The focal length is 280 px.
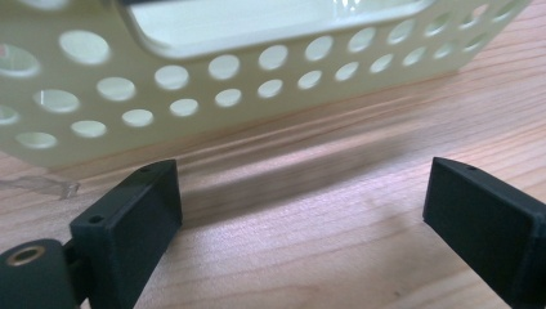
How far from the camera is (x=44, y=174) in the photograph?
0.11 metres

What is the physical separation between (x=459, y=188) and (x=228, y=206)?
0.08m

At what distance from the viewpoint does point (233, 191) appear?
0.11 m

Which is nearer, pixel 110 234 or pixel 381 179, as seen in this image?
pixel 110 234

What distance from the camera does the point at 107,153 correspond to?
112 millimetres

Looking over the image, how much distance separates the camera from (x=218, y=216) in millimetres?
106

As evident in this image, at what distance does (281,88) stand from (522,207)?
7.7 cm

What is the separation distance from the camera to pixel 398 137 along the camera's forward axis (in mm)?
123

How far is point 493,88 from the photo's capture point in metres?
0.14

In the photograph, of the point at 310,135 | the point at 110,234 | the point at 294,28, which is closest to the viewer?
the point at 110,234

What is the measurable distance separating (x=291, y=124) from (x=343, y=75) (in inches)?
1.16

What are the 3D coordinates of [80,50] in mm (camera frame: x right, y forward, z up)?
(-48, 68, 26)

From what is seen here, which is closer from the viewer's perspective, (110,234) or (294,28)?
(110,234)

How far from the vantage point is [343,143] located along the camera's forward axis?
120 millimetres

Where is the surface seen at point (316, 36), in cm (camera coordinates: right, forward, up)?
(1.3, 8.3, 3.5)

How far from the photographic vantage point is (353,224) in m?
0.11

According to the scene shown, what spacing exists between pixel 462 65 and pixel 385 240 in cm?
9.5

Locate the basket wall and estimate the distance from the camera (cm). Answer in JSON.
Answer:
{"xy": [193, 83], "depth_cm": 8.7}
